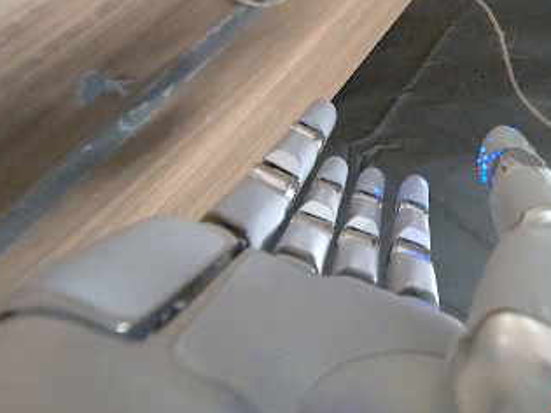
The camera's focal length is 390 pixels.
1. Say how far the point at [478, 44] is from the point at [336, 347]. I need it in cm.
Straight line: 65.8 centimetres.
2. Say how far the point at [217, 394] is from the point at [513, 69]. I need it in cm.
Straight line: 66.5 centimetres.
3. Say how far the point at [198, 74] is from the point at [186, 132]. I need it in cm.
Straight line: 4.1 centimetres.
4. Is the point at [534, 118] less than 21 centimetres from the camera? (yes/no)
no
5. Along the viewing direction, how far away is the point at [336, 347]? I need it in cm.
That's 6.3 centimetres.
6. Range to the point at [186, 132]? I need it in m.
0.264 metres from the camera.
